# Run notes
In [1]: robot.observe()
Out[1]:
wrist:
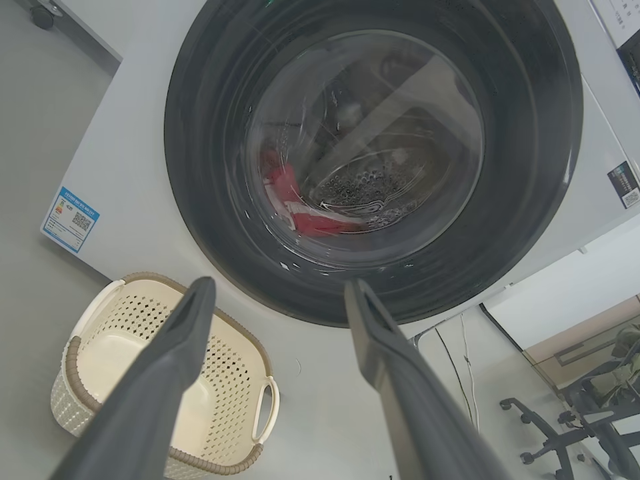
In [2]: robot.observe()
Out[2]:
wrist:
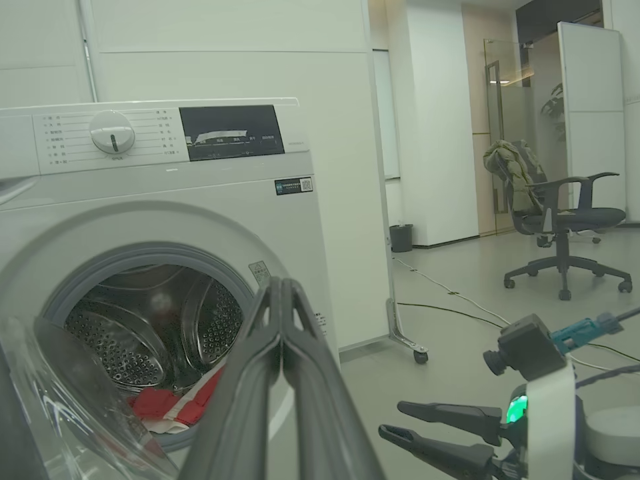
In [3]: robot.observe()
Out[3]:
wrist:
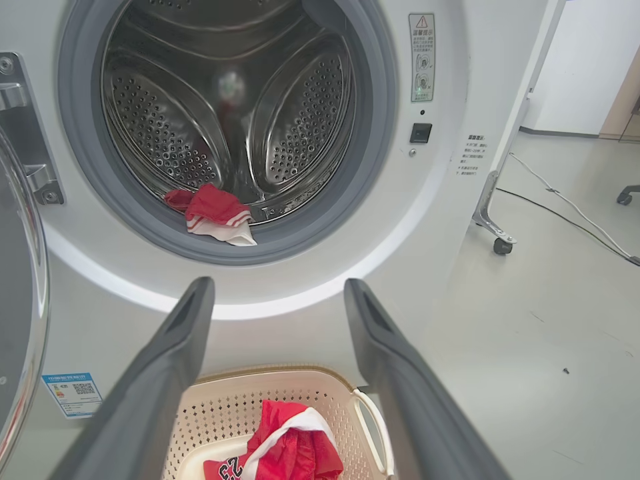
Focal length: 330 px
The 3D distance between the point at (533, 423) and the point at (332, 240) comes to 18.9 in.
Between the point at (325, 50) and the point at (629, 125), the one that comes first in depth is the point at (325, 50).
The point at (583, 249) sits 43.6 in from the camera.
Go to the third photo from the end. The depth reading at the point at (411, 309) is 17.1 in.
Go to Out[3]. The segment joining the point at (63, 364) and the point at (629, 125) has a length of 147.7 in.
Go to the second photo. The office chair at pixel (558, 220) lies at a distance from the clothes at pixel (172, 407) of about 72.9 in.
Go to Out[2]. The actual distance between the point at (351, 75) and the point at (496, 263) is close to 71.4 in.
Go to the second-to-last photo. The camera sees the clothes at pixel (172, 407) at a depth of 19.8 in.
